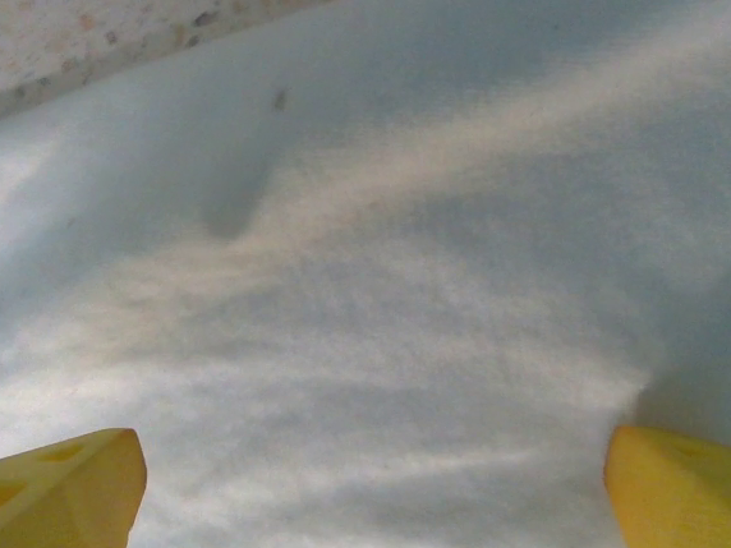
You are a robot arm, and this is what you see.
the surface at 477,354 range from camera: 3.9 in
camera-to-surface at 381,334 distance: 4.0 in
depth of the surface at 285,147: 3.8 in
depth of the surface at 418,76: 3.4 in
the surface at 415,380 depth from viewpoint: 4.0 in
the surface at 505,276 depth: 3.6 in
